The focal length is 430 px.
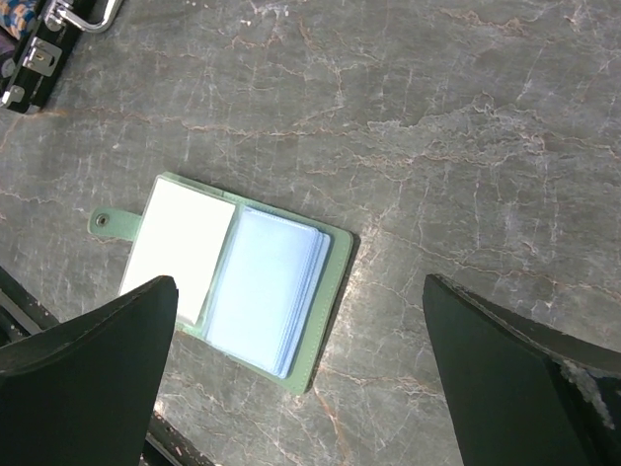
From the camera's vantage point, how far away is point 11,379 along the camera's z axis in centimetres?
6.5

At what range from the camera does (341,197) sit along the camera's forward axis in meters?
0.264

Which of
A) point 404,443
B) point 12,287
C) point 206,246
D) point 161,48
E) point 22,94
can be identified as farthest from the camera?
point 12,287

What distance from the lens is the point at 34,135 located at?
1.347 ft

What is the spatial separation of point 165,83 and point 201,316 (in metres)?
0.188

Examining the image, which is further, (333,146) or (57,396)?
(333,146)

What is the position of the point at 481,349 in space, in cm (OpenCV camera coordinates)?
(4.1, 2.8, 10.2)

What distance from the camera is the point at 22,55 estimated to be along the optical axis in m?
0.363

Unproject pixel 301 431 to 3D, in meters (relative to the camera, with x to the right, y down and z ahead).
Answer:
(-0.005, 0.122, 0.260)

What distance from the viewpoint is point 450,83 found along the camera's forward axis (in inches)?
9.52

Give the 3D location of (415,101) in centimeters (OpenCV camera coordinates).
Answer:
(6.1, -7.7, 24.9)

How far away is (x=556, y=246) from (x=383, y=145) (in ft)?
0.351

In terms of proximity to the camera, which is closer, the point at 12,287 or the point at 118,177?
the point at 118,177

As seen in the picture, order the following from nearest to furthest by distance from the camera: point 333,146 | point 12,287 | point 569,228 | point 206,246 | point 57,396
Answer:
1. point 57,396
2. point 569,228
3. point 333,146
4. point 206,246
5. point 12,287

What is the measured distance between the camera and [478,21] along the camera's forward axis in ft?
0.783

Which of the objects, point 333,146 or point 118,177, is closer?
point 333,146

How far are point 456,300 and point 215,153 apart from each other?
23.3 cm

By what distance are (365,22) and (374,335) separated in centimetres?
19.3

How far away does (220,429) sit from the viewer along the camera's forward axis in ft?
0.936

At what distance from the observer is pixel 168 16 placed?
1.131 feet

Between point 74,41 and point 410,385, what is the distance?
41.1 cm

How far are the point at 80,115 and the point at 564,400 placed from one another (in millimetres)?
423

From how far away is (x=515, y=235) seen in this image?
220 millimetres
